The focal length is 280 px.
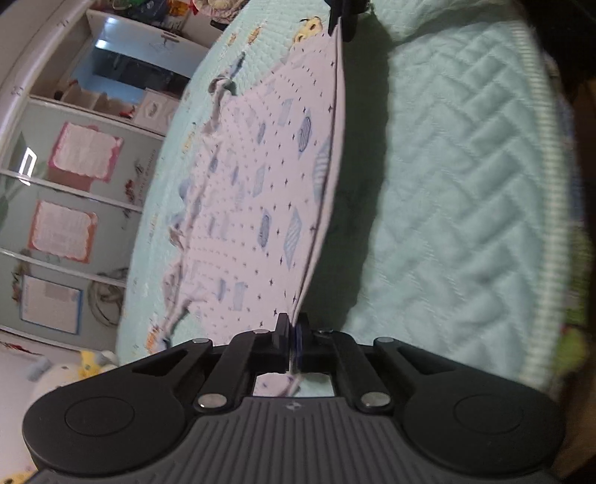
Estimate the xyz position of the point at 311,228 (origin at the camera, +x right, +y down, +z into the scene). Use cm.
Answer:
(1.1, -1.6, 17.6)

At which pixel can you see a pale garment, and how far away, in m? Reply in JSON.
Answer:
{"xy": [260, 186], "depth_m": 0.269}

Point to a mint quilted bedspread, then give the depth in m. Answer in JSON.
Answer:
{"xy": [465, 186], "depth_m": 0.109}

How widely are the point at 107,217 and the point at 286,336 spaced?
2514 mm

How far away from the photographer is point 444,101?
0.121 m

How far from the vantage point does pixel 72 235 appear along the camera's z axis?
1824 mm

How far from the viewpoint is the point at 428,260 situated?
0.395ft

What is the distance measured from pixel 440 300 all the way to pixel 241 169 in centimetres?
27.7

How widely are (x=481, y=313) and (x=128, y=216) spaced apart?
8.427ft

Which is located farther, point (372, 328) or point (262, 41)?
point (262, 41)

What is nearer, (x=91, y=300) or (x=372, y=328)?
(x=372, y=328)

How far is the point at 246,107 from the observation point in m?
0.364

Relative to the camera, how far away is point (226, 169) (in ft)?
1.217

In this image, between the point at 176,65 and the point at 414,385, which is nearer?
the point at 414,385

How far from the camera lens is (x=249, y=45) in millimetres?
539

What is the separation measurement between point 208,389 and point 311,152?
174mm

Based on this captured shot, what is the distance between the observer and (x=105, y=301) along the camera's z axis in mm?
2032

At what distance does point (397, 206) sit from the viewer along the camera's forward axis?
141 millimetres

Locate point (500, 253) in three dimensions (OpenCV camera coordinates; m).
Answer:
(0.086, 0.000, 0.092)
